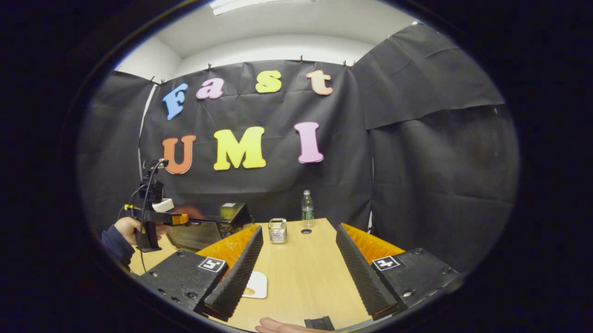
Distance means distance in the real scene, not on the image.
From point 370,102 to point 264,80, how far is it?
0.849 m

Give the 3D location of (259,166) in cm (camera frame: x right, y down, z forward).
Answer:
(-24.3, -2.2, 93.9)

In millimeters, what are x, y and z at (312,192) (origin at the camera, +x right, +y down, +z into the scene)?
(99, 166, 937)

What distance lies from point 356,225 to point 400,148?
0.657 m

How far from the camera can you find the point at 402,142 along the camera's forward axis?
66.9 centimetres

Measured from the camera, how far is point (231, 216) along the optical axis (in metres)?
0.445

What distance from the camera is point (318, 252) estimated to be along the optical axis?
1.558 ft

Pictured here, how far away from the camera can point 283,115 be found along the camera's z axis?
3.229 feet

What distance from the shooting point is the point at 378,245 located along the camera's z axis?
0.090 metres

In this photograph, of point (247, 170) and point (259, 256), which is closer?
point (259, 256)

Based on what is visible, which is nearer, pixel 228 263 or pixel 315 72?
pixel 228 263

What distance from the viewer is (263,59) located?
100.2 cm

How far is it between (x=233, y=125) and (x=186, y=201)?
2.348 ft

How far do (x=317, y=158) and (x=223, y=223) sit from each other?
0.694m

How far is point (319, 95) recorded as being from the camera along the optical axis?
1001 millimetres

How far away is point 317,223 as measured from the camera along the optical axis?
0.751m

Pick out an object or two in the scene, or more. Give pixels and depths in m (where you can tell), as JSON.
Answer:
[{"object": "small metal basket", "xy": [278, 231], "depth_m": 0.580}, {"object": "white plate", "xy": [257, 284]}]
